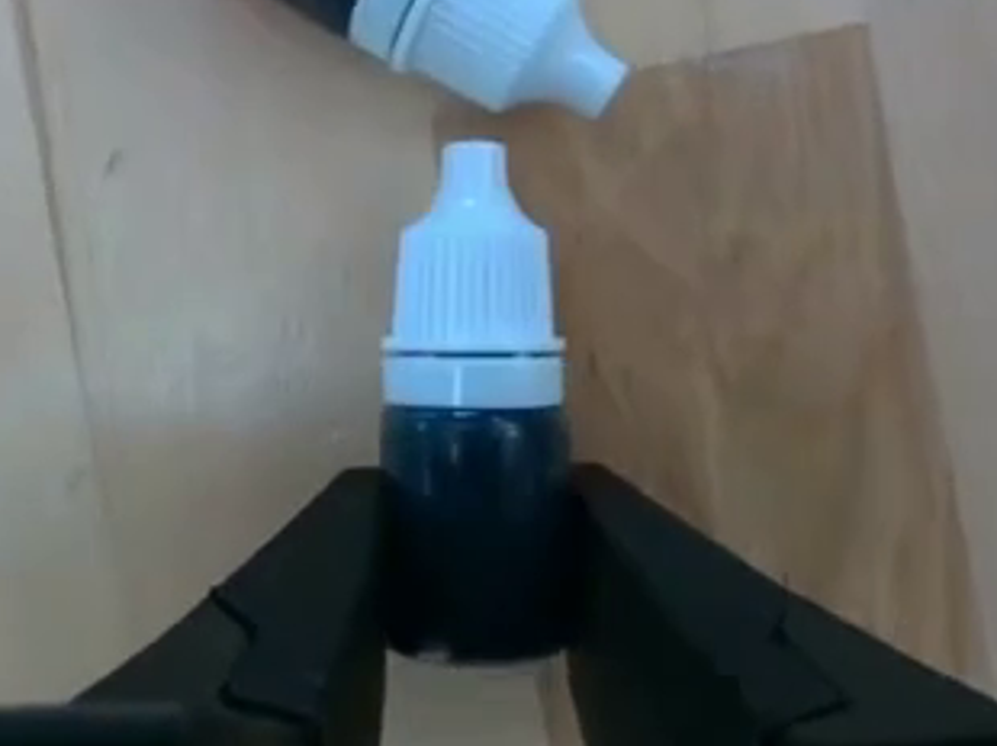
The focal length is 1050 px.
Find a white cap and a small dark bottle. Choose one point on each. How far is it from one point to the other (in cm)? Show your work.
White cap: at (477, 345), depth: about 9.4 cm
Small dark bottle: at (477, 451), depth: about 9.2 cm
Gap across the image: about 0.9 cm
Depth gap = 9.4 - 9.2 = 0.2 cm
Total distance = sqrt(gap across the image^2 + depth gap^2) = sqrt(0.9^2 + 0.2^2) = 0.9 cm
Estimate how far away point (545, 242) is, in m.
0.101
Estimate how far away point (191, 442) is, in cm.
11.4
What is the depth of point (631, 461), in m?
0.109
